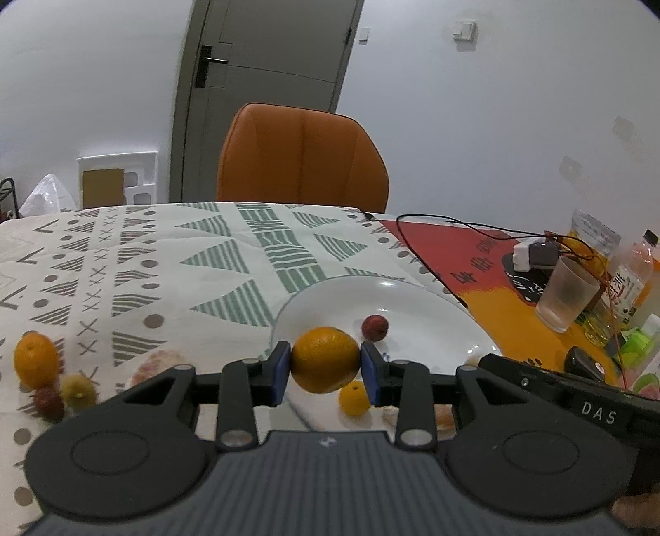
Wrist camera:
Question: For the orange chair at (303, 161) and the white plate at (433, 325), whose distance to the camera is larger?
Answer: The orange chair.

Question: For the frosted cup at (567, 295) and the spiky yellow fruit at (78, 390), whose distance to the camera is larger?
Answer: The frosted cup.

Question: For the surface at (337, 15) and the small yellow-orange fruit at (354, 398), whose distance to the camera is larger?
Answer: The surface at (337, 15).

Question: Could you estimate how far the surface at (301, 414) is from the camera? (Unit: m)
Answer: 0.161 meters.

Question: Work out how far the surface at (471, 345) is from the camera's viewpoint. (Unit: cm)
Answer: 26.2 centimeters.

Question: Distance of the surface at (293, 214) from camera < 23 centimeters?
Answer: No.

